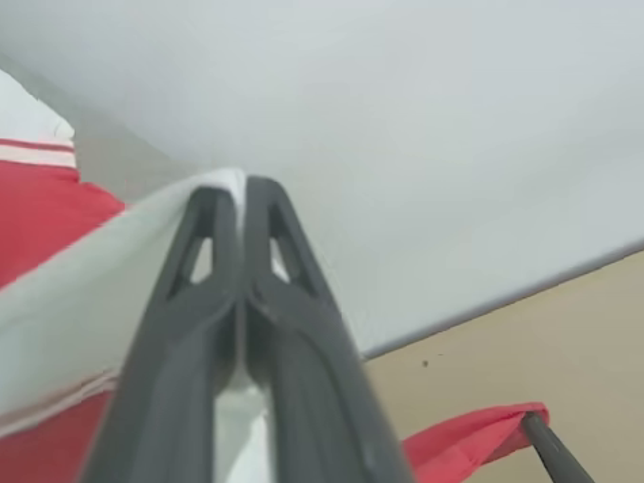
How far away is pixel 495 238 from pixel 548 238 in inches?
5.42

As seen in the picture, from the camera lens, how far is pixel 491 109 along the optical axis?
0.923 metres

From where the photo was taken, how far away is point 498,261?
53.53 inches

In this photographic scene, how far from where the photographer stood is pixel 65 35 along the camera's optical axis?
58.3 centimetres

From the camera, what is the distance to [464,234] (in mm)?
1206

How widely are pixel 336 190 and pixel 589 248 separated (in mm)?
719

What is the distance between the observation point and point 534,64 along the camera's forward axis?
0.874 meters

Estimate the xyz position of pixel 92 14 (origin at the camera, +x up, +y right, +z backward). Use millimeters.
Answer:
(216, -216, -575)

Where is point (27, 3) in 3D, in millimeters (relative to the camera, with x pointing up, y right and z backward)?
(216, -265, -539)

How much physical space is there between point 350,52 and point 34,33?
350 mm

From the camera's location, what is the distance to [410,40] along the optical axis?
2.484 ft

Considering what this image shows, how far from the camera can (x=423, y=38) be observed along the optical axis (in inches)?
30.11

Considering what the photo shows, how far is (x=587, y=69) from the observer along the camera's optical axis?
922 mm

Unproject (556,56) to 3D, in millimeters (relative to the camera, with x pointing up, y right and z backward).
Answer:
(241, 299, -874)

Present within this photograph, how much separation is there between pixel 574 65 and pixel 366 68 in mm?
307

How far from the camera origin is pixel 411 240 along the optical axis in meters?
1.166
